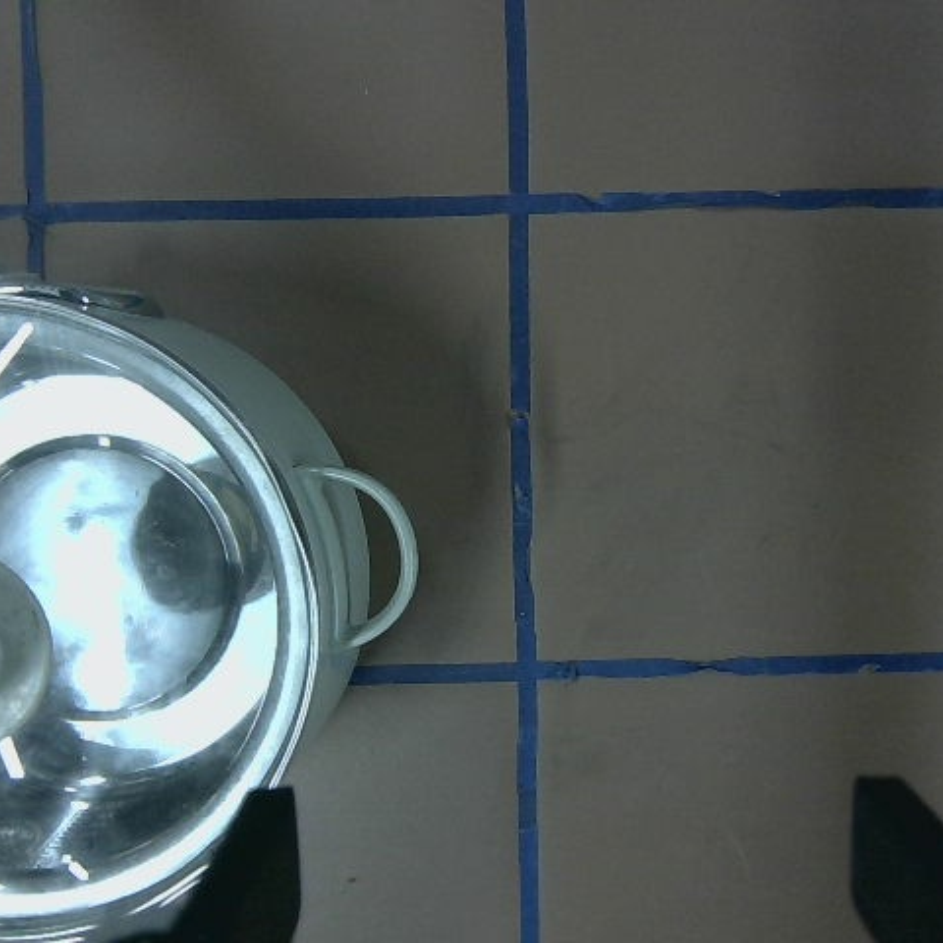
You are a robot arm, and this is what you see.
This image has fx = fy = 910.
### Forward distance along the approach axis, fingertips to the lid, in inches? Format: JSON
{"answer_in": 10}

### Left or right of the claw is the lid? Format: JSON
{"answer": "left"}

